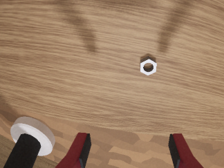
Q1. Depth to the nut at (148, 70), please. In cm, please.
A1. 21.4 centimetres

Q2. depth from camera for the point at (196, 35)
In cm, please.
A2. 18.8 centimetres

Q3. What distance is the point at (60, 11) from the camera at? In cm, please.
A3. 18.9 centimetres

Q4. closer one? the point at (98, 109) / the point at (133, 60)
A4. The point at (133, 60)

